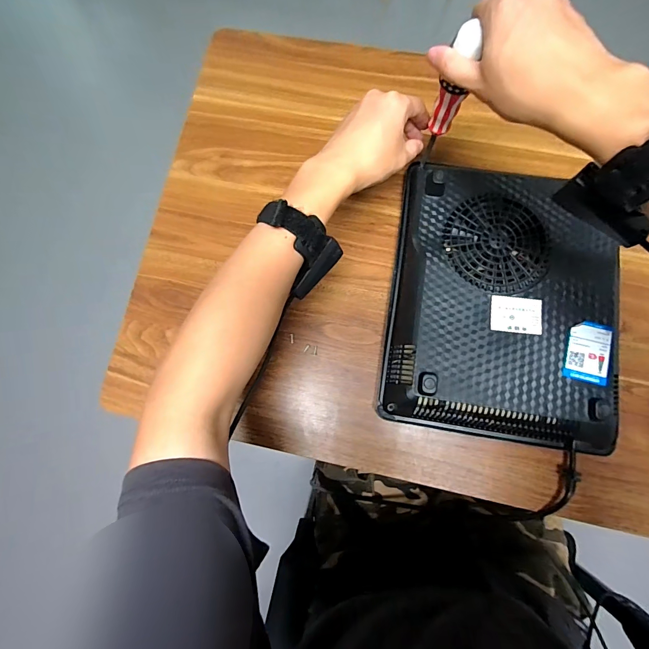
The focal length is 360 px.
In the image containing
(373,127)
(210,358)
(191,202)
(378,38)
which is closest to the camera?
(210,358)

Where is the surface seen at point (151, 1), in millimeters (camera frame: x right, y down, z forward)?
(-894, -1664, 1837)

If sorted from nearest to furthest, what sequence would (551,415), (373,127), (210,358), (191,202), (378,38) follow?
(210,358) < (373,127) < (551,415) < (191,202) < (378,38)

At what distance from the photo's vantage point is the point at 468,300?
1.343 feet

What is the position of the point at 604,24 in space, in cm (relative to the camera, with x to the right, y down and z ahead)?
(129.4, -138.8, 164.7)

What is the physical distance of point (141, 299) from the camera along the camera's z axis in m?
0.481

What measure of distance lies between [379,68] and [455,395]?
492 mm

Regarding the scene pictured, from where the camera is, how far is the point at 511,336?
40.0cm

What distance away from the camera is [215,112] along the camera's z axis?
52.4cm

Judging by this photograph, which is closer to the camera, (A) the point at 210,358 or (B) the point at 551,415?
(A) the point at 210,358

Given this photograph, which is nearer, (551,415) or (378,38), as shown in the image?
(551,415)

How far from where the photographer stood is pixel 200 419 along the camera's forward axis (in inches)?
9.87

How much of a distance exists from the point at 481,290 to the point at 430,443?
193 mm

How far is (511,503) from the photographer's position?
0.416 m

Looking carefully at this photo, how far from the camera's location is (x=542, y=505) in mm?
414

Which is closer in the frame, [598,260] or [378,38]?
[598,260]

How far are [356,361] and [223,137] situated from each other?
1.237 ft

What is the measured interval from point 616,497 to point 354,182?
18.23 inches

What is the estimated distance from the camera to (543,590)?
1.668ft

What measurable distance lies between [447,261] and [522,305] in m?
0.096

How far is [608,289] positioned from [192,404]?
1.470 feet

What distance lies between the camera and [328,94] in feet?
1.765

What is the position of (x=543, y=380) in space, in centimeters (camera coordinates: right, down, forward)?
(24.0, 6.1, 38.9)
